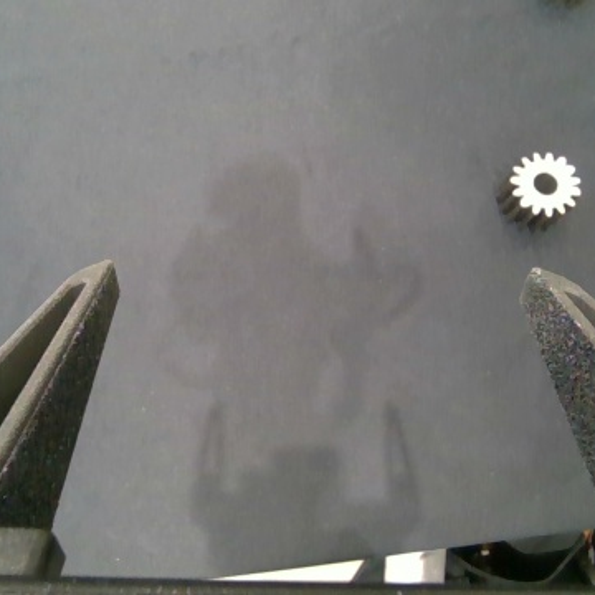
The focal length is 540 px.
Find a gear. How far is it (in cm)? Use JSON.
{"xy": [542, 190], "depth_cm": 33.3}
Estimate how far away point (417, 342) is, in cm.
33.1
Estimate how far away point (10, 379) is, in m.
0.088
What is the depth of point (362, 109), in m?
0.367
